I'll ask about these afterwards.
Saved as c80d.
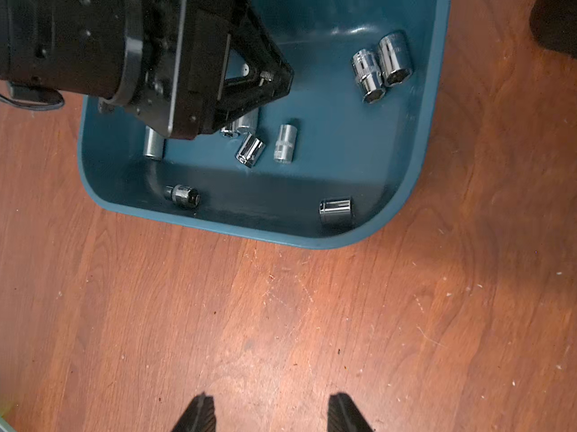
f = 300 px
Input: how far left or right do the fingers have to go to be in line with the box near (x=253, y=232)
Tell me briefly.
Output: For the box near (x=253, y=232): 1.4 centimetres left.
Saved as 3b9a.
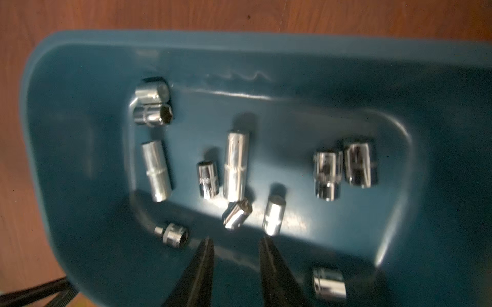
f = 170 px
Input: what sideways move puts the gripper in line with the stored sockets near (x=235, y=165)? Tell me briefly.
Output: 0.4 centimetres left to line up with the stored sockets near (x=235, y=165).
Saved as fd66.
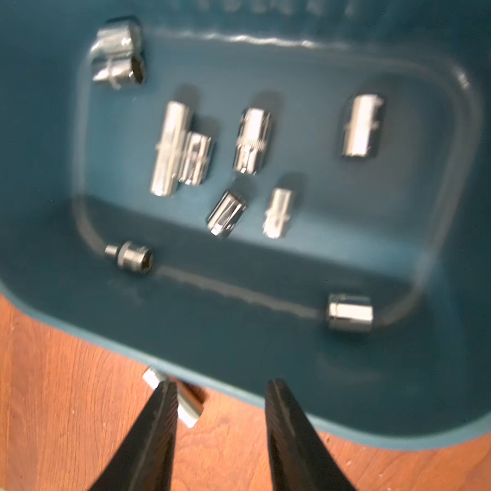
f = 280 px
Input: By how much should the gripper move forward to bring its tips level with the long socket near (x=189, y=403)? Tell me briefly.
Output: The long socket near (x=189, y=403): 6.1 centimetres.
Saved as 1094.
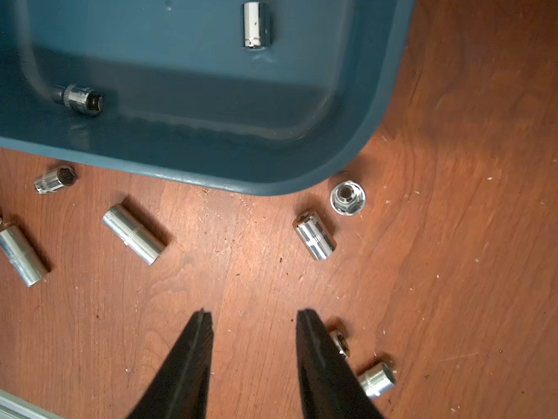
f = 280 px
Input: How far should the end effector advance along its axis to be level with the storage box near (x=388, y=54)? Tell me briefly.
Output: Estimated 4.2 centimetres.
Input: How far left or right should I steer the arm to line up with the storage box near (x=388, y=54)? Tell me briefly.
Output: 4.4 centimetres right.
